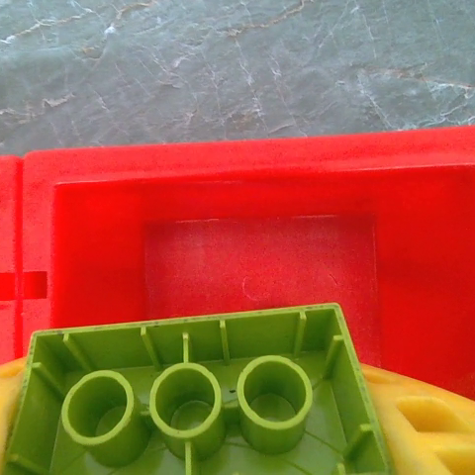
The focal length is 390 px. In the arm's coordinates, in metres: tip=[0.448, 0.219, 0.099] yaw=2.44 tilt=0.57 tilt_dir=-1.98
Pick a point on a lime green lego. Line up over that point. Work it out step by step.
Lime green lego: pixel (246, 393)
Going straight down, the gripper lands at: (202, 379)
Gap right in the image ≈ 0.012 m
Gap up in the image ≈ 0.003 m
Image right, in the arm's axes = (cos(yaw), sin(yaw)) = (cos(2.44), sin(2.44)) = (-0.764, 0.645)
Image up, in the arm's axes = (-sin(yaw), cos(yaw)) = (-0.645, -0.764)
Move = gap right * image right + gap up * image up = 0.012 * (-0.764, 0.645) + 0.003 * (-0.645, -0.764) = (-0.011, 0.005) m
Target = tip + move = (0.448, 0.219) + (-0.011, 0.005) = (0.437, 0.224) m
Length of the move = sqrt((-0.011)^2 + 0.005^2) = 0.012 m
Already lined up (within 0.02 m)? 0.012 < 0.02, so yes
